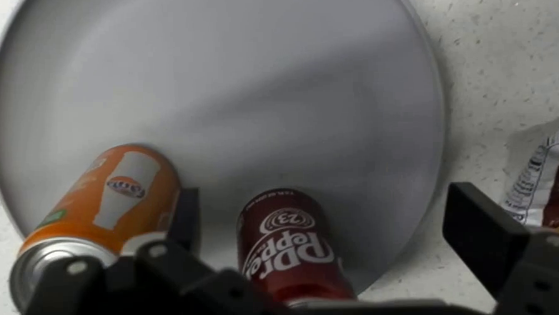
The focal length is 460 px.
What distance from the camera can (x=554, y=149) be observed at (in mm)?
258

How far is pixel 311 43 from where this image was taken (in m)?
0.259

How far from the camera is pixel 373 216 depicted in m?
0.299

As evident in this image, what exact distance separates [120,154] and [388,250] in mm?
178

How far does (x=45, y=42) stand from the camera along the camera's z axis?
0.787ft

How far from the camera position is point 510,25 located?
27.0 cm

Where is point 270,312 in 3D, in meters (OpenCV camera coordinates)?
(-0.002, 0.028, 0.084)

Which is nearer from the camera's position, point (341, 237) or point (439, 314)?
point (439, 314)

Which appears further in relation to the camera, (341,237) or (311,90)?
(341,237)

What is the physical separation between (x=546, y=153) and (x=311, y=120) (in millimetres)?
129

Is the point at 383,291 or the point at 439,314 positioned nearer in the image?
the point at 439,314

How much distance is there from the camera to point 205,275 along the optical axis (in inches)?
3.90

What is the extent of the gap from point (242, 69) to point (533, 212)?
19.9cm

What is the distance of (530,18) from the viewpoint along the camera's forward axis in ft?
0.883

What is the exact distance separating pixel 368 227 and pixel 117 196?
16.4cm

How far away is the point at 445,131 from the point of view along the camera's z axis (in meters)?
0.289

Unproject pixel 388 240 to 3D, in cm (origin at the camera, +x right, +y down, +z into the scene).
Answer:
(6.9, 5.3, 30.1)
